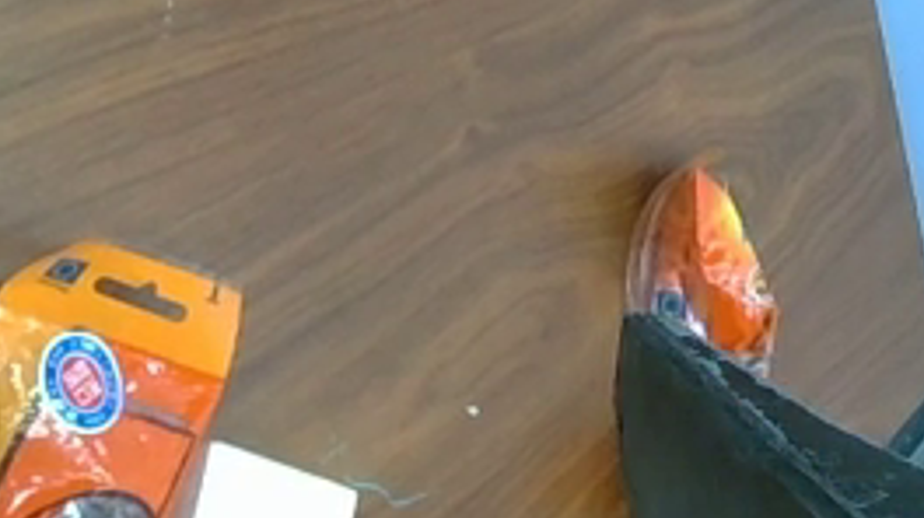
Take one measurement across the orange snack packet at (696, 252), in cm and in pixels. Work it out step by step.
Actual size ≈ 5.7 cm
Edge pixels: (641, 225), (769, 289)
Size in pixels = √((769 - 641)² + (289 - 225)²) = 143 px
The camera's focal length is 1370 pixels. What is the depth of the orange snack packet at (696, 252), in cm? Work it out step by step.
Depth = focal length · actual size / size in pixels = 1370 · 5.7 / 143 = 54.6 cm
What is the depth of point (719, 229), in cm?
54.9
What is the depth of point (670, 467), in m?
0.123
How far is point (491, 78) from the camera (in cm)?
51.5
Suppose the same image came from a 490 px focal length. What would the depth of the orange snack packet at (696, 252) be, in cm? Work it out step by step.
Depth = focal length · actual size / size in pixels = 490 · 5.7 / 143 = 19.5 cm
